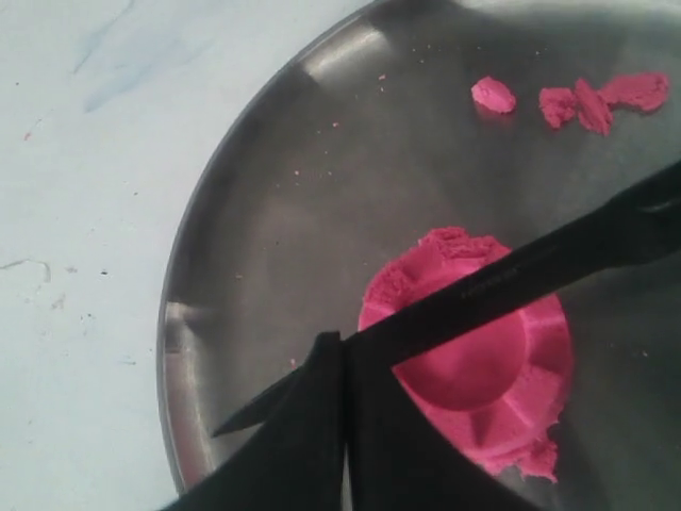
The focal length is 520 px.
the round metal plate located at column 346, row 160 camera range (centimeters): 21
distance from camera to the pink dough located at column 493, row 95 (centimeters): 20
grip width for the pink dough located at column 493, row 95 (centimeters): 1
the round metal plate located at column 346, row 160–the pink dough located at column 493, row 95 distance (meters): 0.06
